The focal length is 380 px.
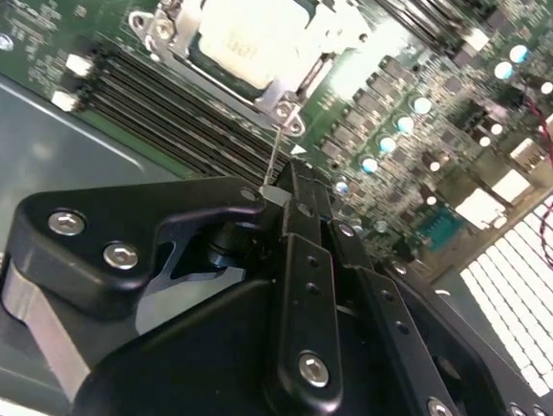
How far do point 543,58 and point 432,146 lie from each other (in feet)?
0.220

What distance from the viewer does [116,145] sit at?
21.0 centimetres

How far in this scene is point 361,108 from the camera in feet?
0.660

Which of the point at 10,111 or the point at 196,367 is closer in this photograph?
the point at 196,367

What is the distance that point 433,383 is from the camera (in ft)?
0.233

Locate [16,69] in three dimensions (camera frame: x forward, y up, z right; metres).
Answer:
(0.192, 0.072, -0.134)

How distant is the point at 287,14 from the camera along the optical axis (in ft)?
0.568

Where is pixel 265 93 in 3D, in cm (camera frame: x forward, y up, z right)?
(19.2, 5.8, -0.6)

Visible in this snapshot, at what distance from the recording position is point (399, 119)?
19.9cm

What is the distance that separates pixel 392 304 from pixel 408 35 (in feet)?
0.484

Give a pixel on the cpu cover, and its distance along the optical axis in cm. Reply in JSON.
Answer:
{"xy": [301, 1], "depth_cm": 17.2}

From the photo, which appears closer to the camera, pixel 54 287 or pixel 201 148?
pixel 54 287

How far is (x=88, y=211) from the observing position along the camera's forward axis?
75 mm

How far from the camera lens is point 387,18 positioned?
0.591 ft

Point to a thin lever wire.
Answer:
(274, 149)

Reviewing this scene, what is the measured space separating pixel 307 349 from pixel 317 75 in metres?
0.155

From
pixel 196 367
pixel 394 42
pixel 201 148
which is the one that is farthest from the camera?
pixel 201 148

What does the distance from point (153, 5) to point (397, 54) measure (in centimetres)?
12.1

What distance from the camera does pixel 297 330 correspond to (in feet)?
0.226
